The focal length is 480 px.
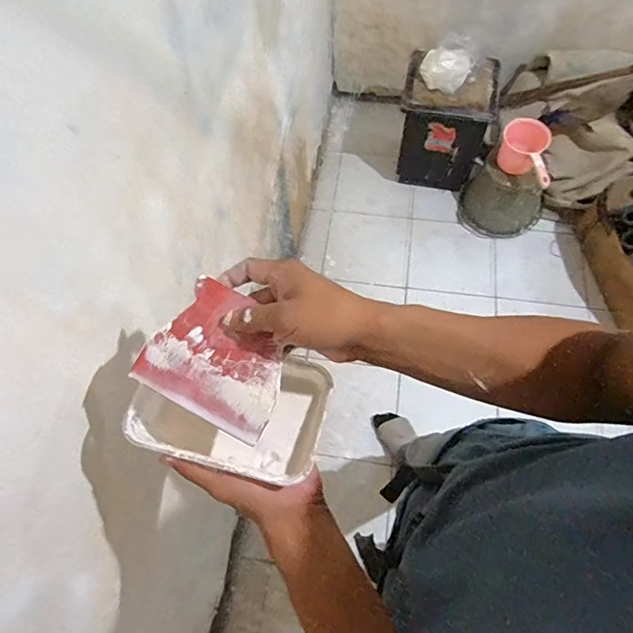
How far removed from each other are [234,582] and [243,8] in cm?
123.8

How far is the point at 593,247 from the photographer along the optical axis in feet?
5.430

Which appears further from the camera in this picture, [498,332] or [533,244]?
[533,244]

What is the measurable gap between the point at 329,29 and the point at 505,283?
1.061 metres

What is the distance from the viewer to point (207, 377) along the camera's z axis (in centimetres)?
39.7

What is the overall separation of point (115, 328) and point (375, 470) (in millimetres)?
972

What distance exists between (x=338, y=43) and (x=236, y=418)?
1687 mm

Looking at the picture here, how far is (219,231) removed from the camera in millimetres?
793

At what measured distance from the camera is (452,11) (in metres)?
1.602

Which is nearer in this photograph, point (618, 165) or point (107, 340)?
point (107, 340)

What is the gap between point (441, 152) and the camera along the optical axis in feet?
5.132

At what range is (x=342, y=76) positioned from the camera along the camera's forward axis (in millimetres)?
1791

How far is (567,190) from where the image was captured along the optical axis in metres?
1.594

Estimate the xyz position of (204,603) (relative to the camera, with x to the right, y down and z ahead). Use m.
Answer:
(-0.228, 0.585, 0.971)

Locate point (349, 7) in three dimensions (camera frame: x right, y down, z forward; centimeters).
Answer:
(11.1, -103.7, 159.7)

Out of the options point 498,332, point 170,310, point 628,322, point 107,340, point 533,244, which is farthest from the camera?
point 533,244

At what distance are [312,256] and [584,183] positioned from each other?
94.4cm

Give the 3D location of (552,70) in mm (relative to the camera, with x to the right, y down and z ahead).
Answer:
(811, -845, 1635)

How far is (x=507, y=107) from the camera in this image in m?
1.598

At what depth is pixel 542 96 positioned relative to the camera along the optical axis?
1592mm

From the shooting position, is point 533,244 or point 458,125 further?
point 533,244

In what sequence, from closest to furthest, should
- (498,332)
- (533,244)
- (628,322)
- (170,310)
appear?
(498,332), (170,310), (628,322), (533,244)

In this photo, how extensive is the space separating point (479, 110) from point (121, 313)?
1.280m
